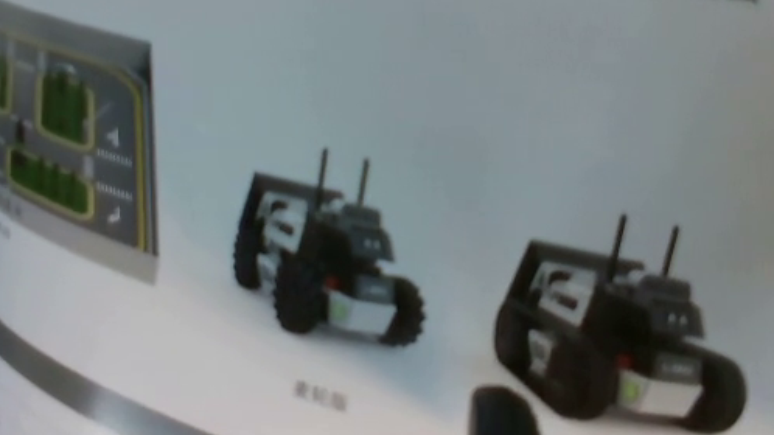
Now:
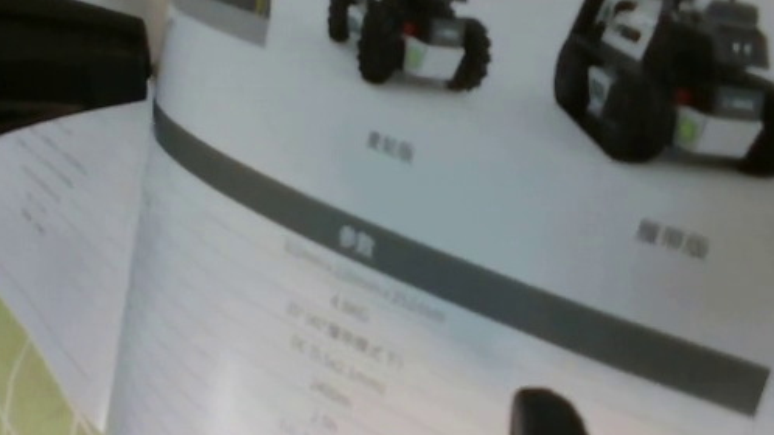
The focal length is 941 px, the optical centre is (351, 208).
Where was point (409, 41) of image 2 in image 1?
[332, 294]
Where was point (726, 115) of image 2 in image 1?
[667, 379]
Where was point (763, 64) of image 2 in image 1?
[699, 334]
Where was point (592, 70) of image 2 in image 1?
[533, 333]
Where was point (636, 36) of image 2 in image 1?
[573, 304]
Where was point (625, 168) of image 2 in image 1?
[572, 423]
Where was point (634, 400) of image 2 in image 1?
out of view
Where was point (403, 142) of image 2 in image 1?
[335, 392]
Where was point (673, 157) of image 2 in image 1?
[619, 415]
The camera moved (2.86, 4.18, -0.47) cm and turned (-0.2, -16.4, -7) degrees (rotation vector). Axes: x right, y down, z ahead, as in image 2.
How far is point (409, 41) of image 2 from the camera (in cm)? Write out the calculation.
Match in image 1: (332, 294)
Lens distortion: small
With the camera's turn undone = (332, 294) rotated by (0.2, 16.4, 7) degrees = (596, 307)
Disparity in y = 307 - 41 = 266 px
Pixels from centre = 307 - 208 = 99 px
Depth = (focal length × move down - pixels from centre × move ahead) / disparity = (941 × 4.18 - 99 × (-0.47)) / 266 = (3933.38 - (-46.53)) / 266 = 3979.91 / 266 = 15.0 cm
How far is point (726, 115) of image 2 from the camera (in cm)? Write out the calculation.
Match in image 1: (667, 379)
Lens distortion: small
With the camera's turn undone = (667, 379) rotated by (0.2, 16.4, 7) degrees = (979, 462)
Disparity in y = 462 - 115 = 347 px
Pixels from centre = 462 - 208 = 254 px
Depth = (focal length × move down - pixels from centre × move ahead) / disparity = (941 × 4.18 - 254 × (-0.47)) / 347 = (3933.38 - (-119.38)) / 347 = 4052.76 / 347 = 11.7 cm
